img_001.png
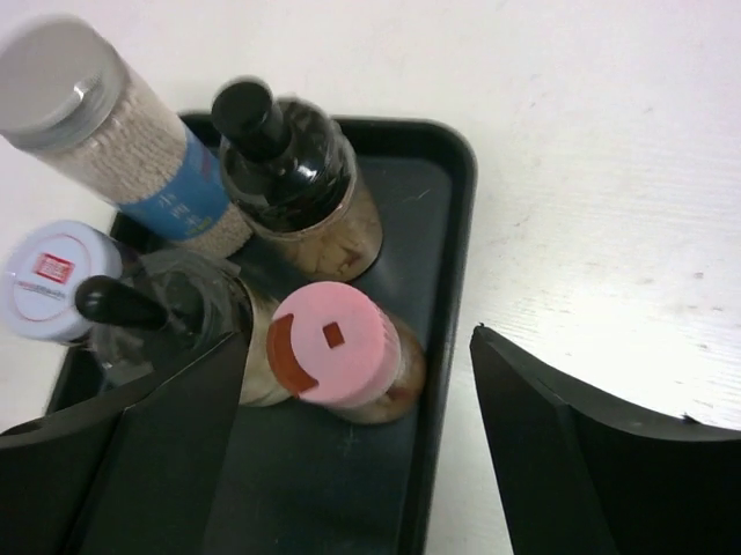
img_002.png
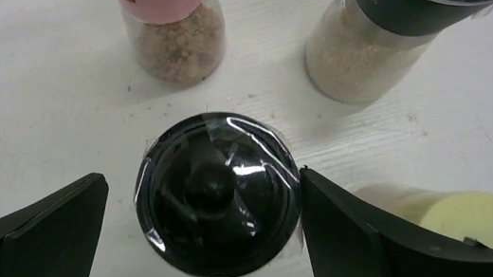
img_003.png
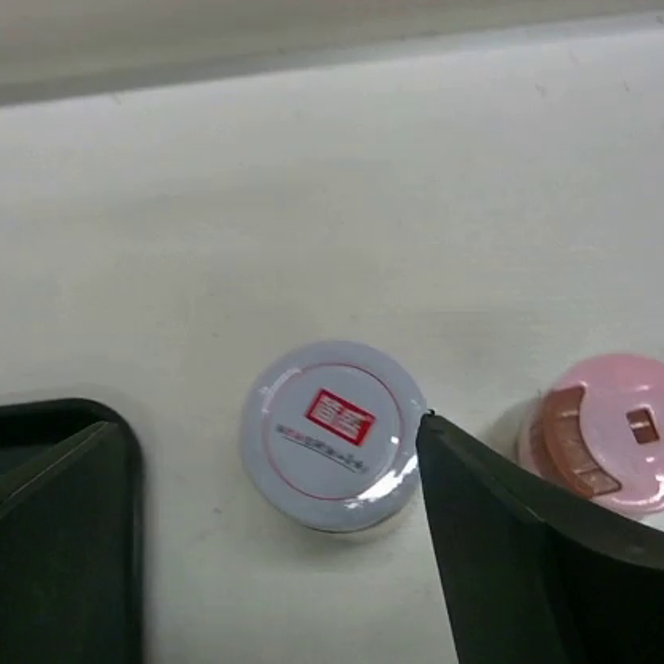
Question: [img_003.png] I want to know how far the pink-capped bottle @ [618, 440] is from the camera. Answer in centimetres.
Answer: approx. 17.4 centimetres

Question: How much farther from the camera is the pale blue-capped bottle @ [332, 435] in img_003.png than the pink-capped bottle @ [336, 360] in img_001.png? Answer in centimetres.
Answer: 2.8 centimetres

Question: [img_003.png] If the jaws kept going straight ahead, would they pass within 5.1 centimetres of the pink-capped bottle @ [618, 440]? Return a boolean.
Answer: false

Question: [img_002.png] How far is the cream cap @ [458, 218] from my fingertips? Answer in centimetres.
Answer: approx. 9.5 centimetres

